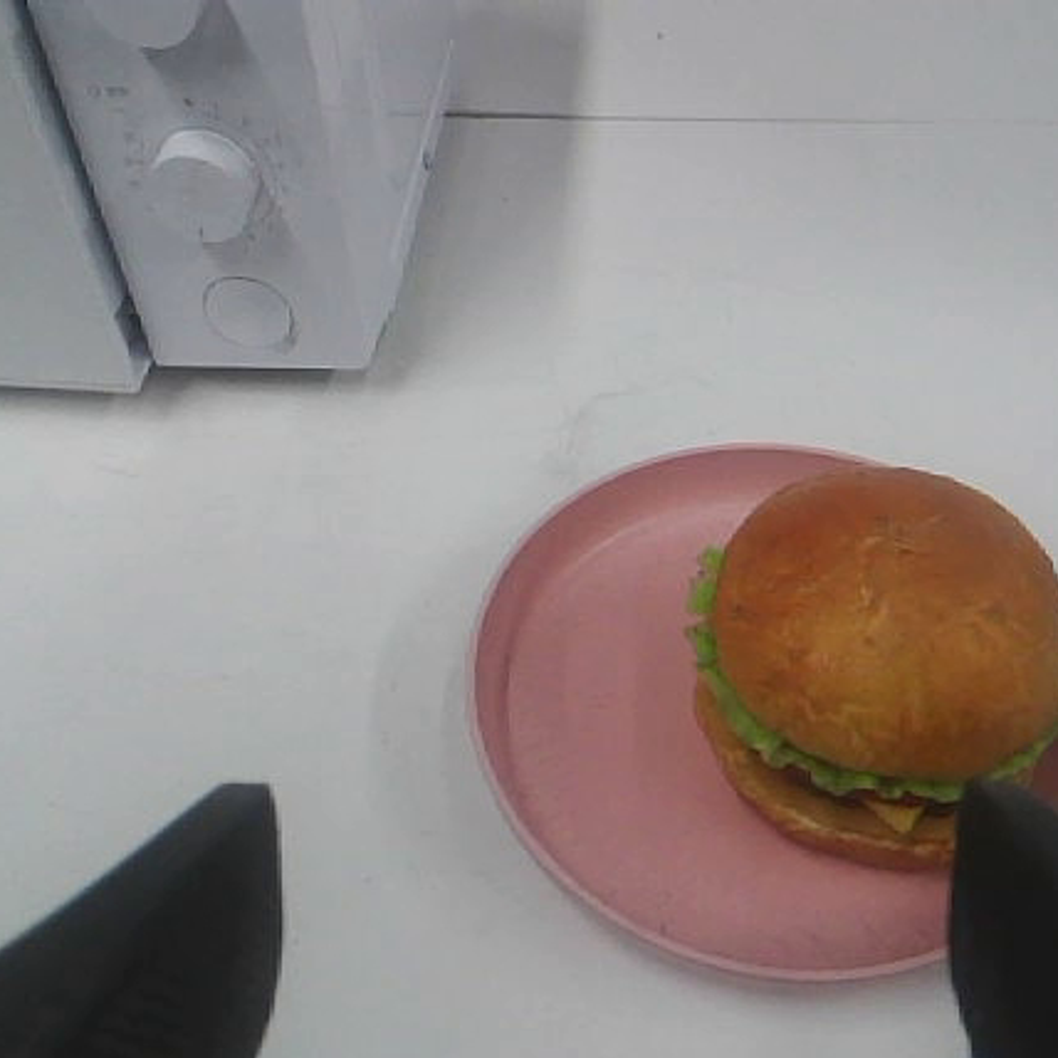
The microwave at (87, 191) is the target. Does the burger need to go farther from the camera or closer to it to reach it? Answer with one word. farther
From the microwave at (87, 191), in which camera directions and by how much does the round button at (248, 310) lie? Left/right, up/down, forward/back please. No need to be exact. 5cm right; 4cm down; 3cm forward
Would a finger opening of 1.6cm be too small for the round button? yes
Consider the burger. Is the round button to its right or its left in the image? left
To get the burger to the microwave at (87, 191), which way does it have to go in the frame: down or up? up
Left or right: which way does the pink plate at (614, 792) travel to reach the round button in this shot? left
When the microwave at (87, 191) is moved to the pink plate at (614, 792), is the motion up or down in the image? down
